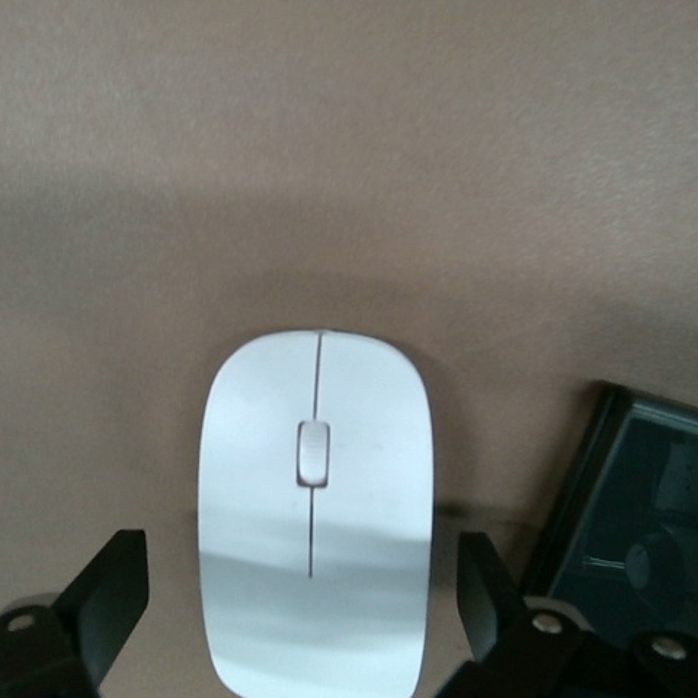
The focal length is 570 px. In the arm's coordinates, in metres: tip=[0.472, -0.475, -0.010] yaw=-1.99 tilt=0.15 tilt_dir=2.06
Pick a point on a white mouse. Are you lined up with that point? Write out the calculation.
White mouse: at (314, 508)
Where the gripper would land: (302, 568)
Offset right in the image: about 0.009 m
Offset up in the image: about 0.035 m
Image right, in the arm's axes = (cos(yaw), sin(yaw)) = (cos(-1.99), sin(-1.99)) = (-0.407, -0.913)
Image up, in the arm's axes = (-sin(yaw), cos(yaw)) = (0.913, -0.407)
Move = offset right * image right + offset up * image up = 0.009 * (-0.407, -0.913) + 0.035 * (0.913, -0.407) = (0.028, -0.022) m
New position = tip + move = (0.472, -0.475) + (0.028, -0.022) = (0.500, -0.497) m
Distance to move = sqrt(0.028^2 + (-0.022)^2) = 0.036 m
Lined up (within 0.02 m)? 0.036 >= 0.02, so no
